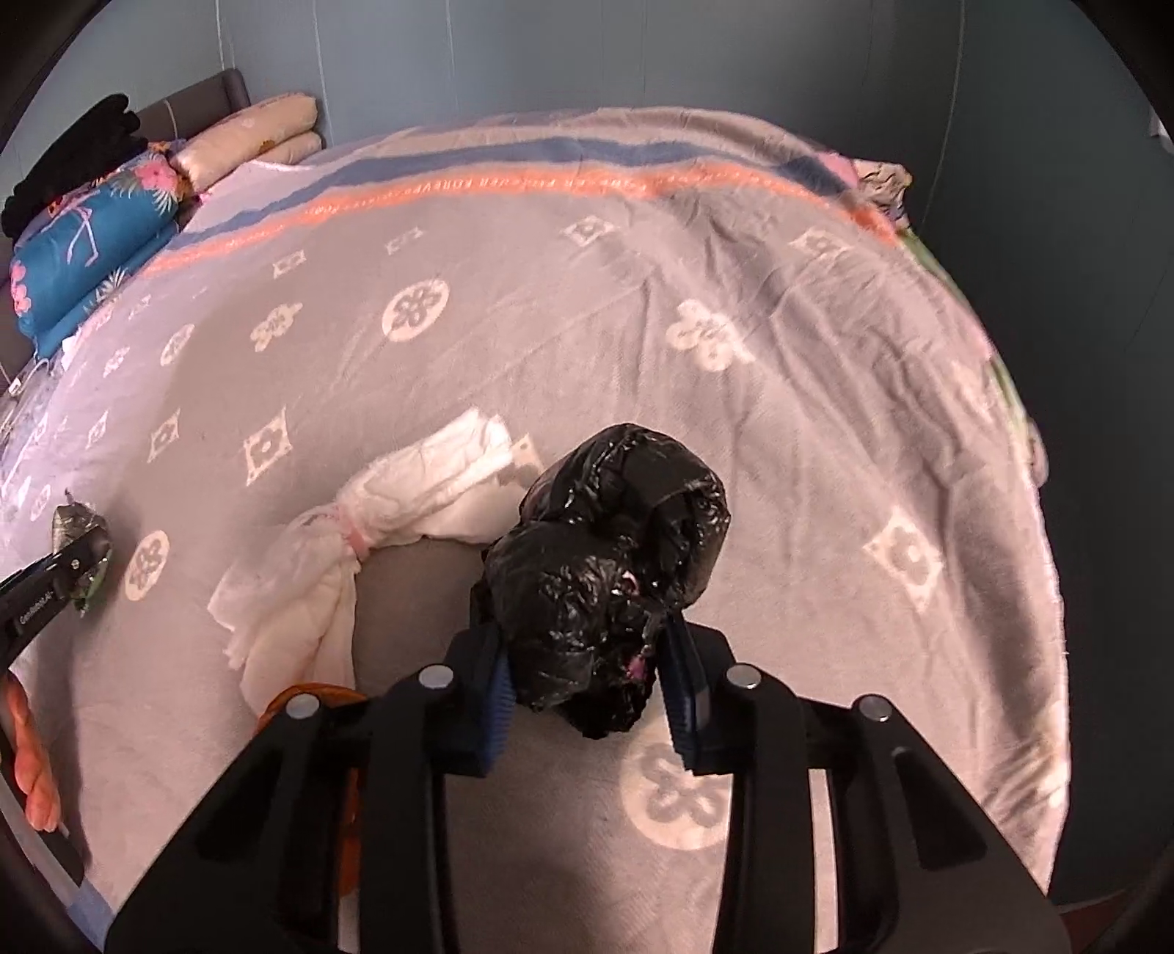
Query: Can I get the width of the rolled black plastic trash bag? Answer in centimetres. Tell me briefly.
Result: I'd estimate 4.7 centimetres.
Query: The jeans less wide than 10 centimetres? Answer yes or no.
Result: I can't see the jeans here.
